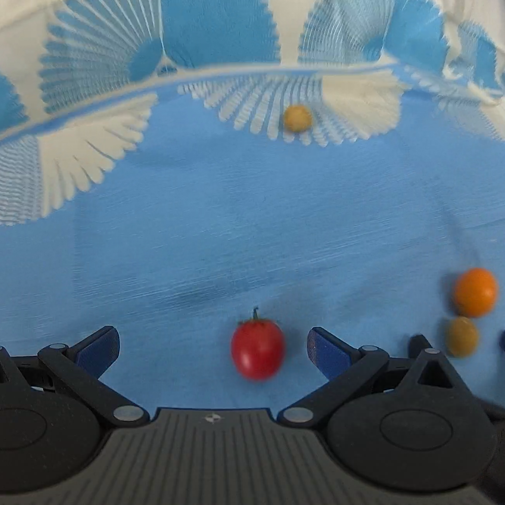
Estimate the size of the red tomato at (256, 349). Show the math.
Actual size ≈ 3.1 cm
Endpoints: (240, 373), (275, 323)
Apparent size = sqrt((275 - 240)^2 + (373 - 323)^2) = 61 px
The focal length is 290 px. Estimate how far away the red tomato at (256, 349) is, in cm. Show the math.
Distance = focal length * actual size / apparent size = 290 * 3.1 / 61 = 14.7 cm
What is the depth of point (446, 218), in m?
0.174
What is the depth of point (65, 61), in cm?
20.8
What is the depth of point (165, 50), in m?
0.236
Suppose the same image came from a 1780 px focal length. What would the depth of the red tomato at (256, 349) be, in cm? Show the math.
Distance = focal length * actual size / apparent size = 1780 * 3.1 / 61 = 90.5 cm
